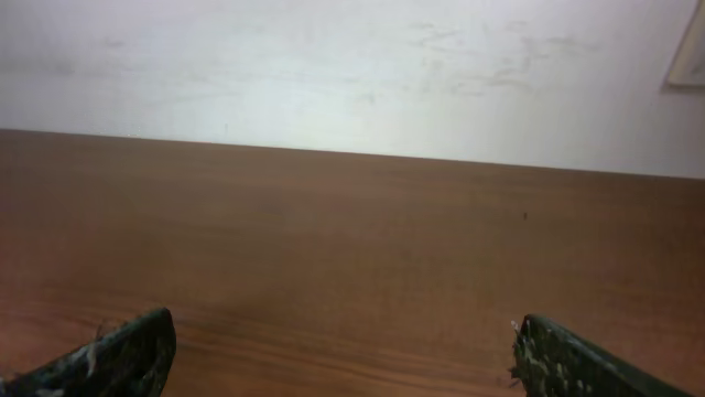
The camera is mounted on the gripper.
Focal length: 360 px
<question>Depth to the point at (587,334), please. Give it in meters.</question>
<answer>About 0.297 meters.</answer>
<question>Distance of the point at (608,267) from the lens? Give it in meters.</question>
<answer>Roughly 0.372 meters from the viewpoint.</answer>
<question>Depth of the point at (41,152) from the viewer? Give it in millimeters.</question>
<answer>Looks like 632 millimeters.</answer>
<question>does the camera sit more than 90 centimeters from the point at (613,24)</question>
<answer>no</answer>
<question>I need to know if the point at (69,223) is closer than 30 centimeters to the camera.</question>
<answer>no</answer>
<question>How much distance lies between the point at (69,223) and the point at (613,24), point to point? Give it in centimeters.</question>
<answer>About 75.0 centimeters, straight-line.</answer>
